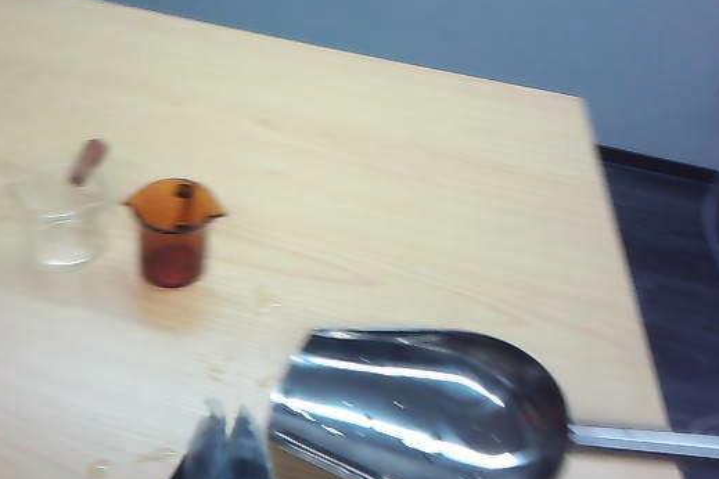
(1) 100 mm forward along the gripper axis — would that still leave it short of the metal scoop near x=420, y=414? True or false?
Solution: True
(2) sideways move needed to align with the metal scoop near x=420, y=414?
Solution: Right 84 mm
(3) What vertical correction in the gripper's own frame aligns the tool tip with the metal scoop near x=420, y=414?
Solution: Down 236 mm
